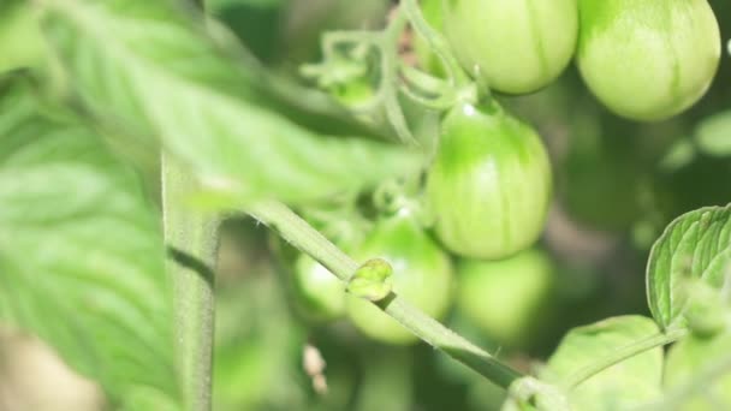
As the crow flies, the tomato stem near (390, 303) to the green tomato near (488, 184) is 67 millimeters.
The distance between the lens and the tomato stem near (390, 303) is 429 millimeters.
To fit around the green tomato near (488, 184), the fingers should spread 32 millimeters.
